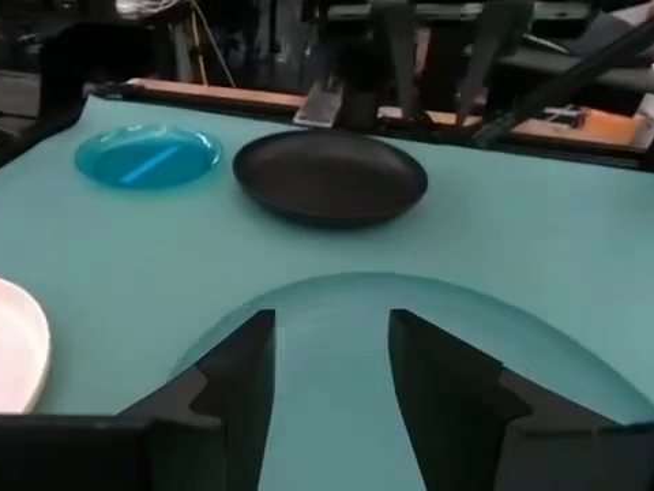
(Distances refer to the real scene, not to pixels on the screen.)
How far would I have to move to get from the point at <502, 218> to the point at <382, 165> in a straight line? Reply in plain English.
The distance separating the point at <502, 218> and the point at <382, 165> is roughly 13.3cm.

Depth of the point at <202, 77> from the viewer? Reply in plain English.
The camera is separated from the point at <202, 77> by 233.6cm.

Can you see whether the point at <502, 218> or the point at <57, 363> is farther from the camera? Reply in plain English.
From the camera's viewpoint, the farther of the point at <502, 218> and the point at <57, 363> is the point at <502, 218>.

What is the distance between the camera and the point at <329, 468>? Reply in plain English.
In camera coordinates, the point at <329, 468> has a depth of 21.9cm.

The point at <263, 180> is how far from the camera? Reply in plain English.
The camera is separated from the point at <263, 180> by 44.6cm.

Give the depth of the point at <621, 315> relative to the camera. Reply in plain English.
In camera coordinates, the point at <621, 315> has a depth of 34.4cm.

